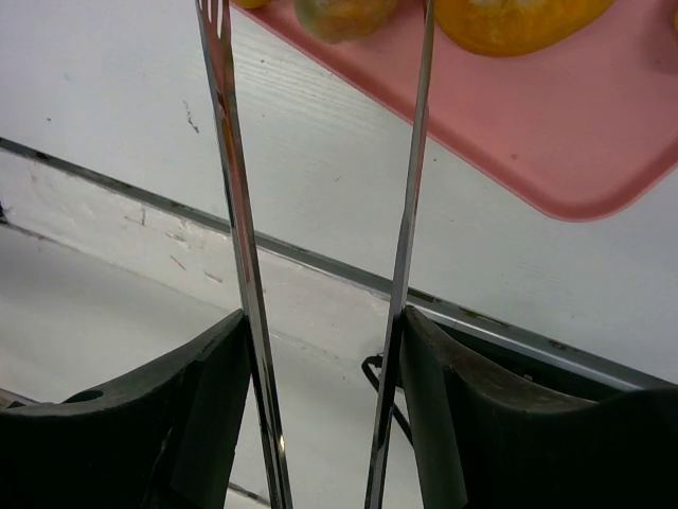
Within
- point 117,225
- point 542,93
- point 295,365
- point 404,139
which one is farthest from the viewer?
point 295,365

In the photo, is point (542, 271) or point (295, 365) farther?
point (295, 365)

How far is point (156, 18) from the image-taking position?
26.1cm

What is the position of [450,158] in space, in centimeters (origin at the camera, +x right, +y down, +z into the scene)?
(6.7, -6.0, 25.5)

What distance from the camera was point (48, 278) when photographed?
1.556ft

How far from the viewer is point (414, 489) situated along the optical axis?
0.47m

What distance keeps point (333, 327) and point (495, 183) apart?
18.2 cm

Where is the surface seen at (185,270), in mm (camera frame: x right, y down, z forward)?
(-141, 12, 381)

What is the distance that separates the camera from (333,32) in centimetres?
20.7

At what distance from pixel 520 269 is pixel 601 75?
4.91 inches

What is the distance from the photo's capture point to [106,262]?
0.42 meters

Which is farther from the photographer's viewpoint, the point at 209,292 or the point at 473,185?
the point at 209,292

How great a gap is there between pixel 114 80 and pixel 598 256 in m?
0.35

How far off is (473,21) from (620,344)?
24.0 centimetres

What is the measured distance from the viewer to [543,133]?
23.1cm

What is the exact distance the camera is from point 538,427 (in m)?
0.04

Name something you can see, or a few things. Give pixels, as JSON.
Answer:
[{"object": "small bun", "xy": [341, 13]}]

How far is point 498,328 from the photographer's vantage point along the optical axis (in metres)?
0.32
